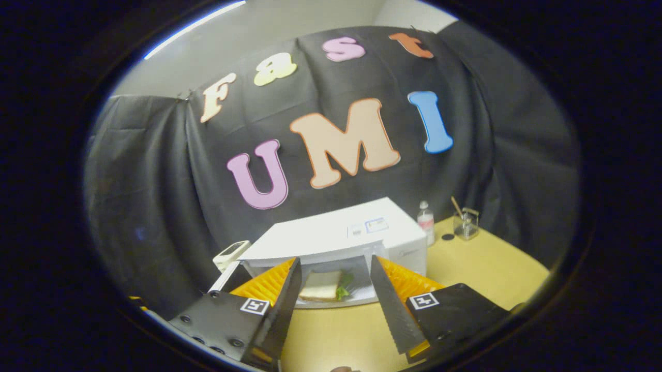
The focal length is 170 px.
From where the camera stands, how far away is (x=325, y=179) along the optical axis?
2.119 feet

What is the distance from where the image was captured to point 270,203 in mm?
671

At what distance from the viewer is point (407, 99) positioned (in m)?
0.560

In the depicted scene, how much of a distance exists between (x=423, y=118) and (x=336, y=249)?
671 millimetres

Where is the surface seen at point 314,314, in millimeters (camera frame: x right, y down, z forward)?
(-49, 400, 336)

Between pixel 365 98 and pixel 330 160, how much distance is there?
0.336m

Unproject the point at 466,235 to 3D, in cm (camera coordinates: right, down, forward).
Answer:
(52.2, 20.4, 46.2)

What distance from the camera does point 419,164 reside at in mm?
606

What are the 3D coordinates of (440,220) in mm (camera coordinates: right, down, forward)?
(512, 163, 645)

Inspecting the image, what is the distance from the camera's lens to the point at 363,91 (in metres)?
0.574

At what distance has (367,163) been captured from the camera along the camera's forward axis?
24.51 inches

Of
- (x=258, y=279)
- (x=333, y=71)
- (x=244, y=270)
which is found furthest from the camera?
(x=333, y=71)

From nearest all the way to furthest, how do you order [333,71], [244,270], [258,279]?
[258,279], [244,270], [333,71]

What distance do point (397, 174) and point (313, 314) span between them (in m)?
0.631

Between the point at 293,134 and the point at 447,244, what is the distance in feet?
2.605

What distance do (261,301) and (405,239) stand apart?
0.845ft

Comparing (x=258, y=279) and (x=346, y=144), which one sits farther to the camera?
(x=346, y=144)

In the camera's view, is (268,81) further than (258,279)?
Yes

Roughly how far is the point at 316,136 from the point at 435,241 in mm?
684

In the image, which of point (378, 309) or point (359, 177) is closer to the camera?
point (378, 309)

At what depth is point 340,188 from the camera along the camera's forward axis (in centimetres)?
64.9

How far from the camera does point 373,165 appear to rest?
24.46 inches

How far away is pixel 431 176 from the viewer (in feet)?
2.003
